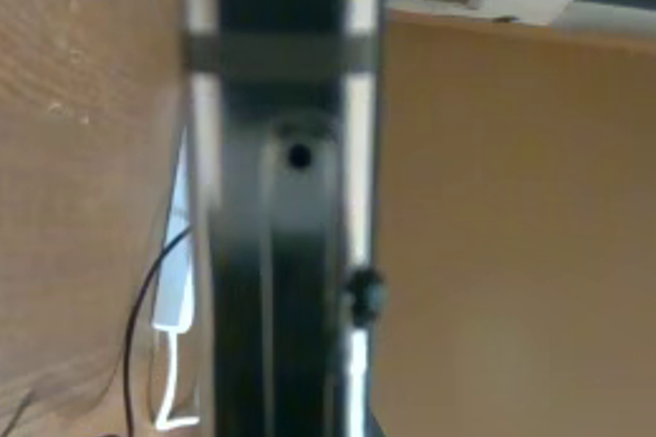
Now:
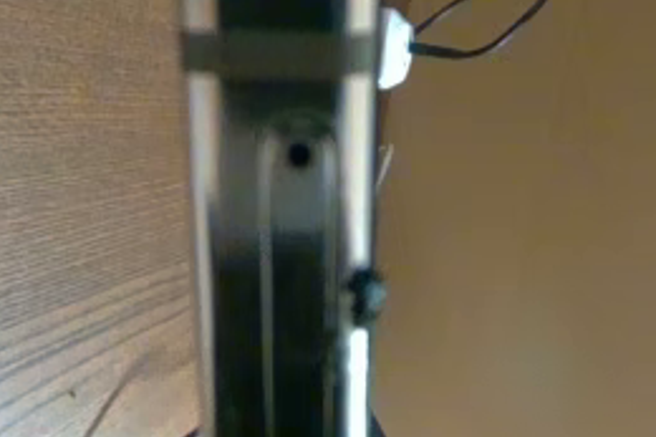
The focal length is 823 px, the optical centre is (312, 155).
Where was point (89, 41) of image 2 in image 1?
[42, 198]
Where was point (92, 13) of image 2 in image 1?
[44, 180]
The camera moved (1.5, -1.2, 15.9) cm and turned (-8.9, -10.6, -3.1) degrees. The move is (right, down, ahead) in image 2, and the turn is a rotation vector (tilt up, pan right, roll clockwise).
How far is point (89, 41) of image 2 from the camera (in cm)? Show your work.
In image 1: (42, 198)
Lens distortion: small
With the camera's turn undone = (42, 198) rotated by (8.9, 10.6, 3.1) degrees = (204, 60)
Disparity in x = 204 − 89 = 115 px
Pixels from centre = 204 − 312 = -108 px
Depth = (focal length × move right − pixels from centre × move ahead) ÷ disparity = (823 × 1.5 − (-108) × 15.9) ÷ 115 = (1234.5 − (-1717.2)) ÷ 115 = 2951.7 ÷ 115 = 25.7 cm
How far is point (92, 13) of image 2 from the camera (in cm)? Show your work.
In image 1: (44, 180)
Lens distortion: small
With the camera's turn undone = (44, 180) rotated by (8.9, 10.6, 3.1) degrees = (206, 43)
Disparity in x = 206 − 92 = 114 px
Pixels from centre = 206 − 312 = -106 px
Depth = (focal length × move right − pixels from centre × move ahead) ÷ disparity = (823 × 1.5 − (-106) × 15.9) ÷ 114 = (1234.5 − (-1685.4)) ÷ 114 = 2919.9 ÷ 114 = 25.6 cm
